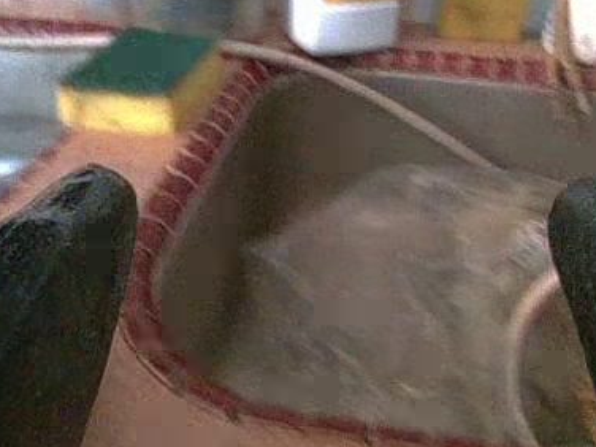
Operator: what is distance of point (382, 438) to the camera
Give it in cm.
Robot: 20.0
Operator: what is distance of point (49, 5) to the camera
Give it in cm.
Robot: 54.0
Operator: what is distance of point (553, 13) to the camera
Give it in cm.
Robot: 45.5
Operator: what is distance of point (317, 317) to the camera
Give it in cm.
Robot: 40.5
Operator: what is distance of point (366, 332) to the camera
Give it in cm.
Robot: 41.3
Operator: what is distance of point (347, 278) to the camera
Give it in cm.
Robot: 42.4
